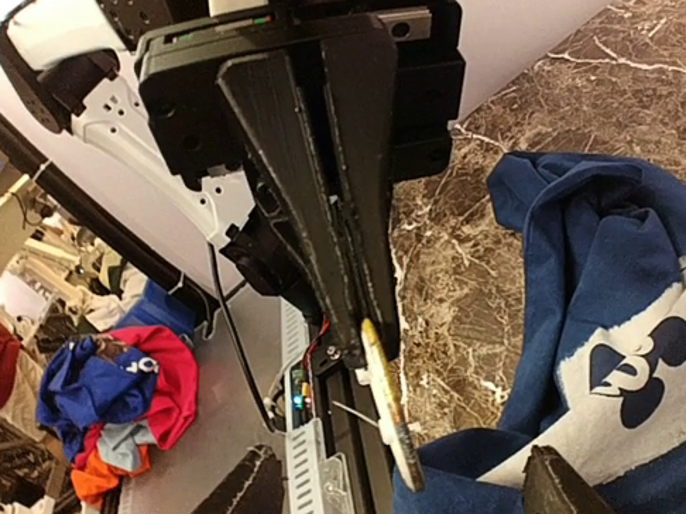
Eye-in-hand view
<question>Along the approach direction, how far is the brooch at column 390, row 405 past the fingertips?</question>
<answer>0.5cm or so.</answer>
